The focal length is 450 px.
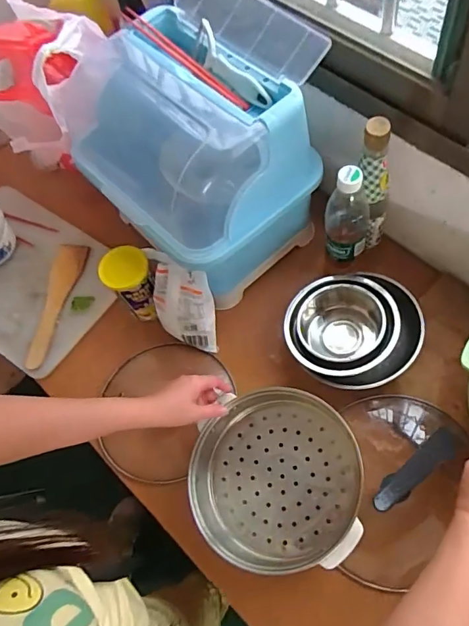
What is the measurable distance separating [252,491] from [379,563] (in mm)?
226

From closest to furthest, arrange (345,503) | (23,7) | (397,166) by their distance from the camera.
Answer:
(345,503) < (397,166) < (23,7)

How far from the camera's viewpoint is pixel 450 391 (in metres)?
0.63

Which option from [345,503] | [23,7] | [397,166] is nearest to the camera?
[345,503]

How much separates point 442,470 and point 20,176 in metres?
1.01

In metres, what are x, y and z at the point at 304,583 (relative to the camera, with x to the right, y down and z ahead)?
(0.098, 0.372, 0.581)

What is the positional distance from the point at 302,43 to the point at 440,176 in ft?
0.84

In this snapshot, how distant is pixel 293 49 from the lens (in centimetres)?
63.6

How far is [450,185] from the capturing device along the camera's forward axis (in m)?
0.61

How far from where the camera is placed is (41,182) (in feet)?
3.35

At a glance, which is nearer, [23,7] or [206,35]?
[206,35]

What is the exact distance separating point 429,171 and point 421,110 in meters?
0.08

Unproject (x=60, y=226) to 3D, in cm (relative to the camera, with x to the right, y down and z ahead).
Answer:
(-32.7, -16.2, 93.4)

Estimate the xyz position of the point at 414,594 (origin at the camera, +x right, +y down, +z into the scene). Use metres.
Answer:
(0.169, 0.263, 0.383)

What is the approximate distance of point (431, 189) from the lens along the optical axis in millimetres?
638

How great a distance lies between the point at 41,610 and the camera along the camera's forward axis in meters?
0.28

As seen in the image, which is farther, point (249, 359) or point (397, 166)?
point (249, 359)

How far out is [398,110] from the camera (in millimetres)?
603

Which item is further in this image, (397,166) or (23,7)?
(23,7)

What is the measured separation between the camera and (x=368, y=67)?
1.959 feet

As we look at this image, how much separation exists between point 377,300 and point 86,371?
49.5 centimetres

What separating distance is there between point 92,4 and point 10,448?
81.3 centimetres

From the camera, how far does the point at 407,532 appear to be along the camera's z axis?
0.64 m
